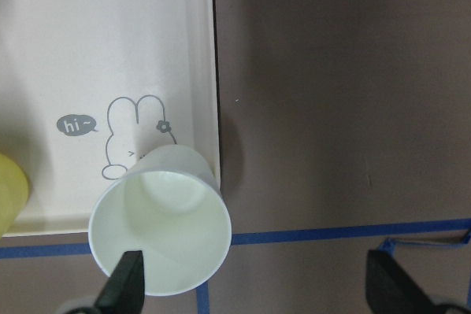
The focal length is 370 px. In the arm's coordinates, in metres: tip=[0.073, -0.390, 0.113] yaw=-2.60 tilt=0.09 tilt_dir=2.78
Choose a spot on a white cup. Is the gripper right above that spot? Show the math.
White cup: at (164, 209)
Going straight down, the gripper lands at: (237, 170)
Error right in the image ≈ -0.058 m
Error up in the image ≈ -0.029 m
Image right, in the arm's axes = (cos(yaw), sin(yaw)) = (cos(-2.60), sin(-2.60)) = (-0.857, -0.516)
Image up, in the arm's axes = (-sin(yaw), cos(yaw)) = (0.516, -0.857)
Move = error right * image right + error up * image up = -0.058 * (-0.857, -0.516) + (-0.029) * (0.516, -0.857) = (0.035, 0.055) m
Target = tip + move = (0.073, -0.390) + (0.035, 0.055) = (0.108, -0.335) m
Length of the move = sqrt(0.035^2 + 0.055^2) = 0.065 m
Lined up (within 0.02 m)? 0.065 >= 0.02, so no
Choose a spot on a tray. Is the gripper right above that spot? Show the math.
Tray: at (96, 64)
Going straight down, the gripper lands at: (237, 170)
Error right in the image ≈ -0.099 m
Error up in the image ≈ 0.084 m
Image right, in the arm's axes = (cos(yaw), sin(yaw)) = (cos(-2.60), sin(-2.60)) = (-0.857, -0.516)
Image up, in the arm's axes = (-sin(yaw), cos(yaw)) = (0.516, -0.857)
Move = error right * image right + error up * image up = -0.099 * (-0.857, -0.516) + 0.084 * (0.516, -0.857) = (0.128, -0.021) m
Target = tip + move = (0.073, -0.390) + (0.128, -0.021) = (0.201, -0.411) m
Length of the move = sqrt(0.128^2 + (-0.021)^2) = 0.130 m
Lined up (within 0.02 m)? 0.130 >= 0.02, so no
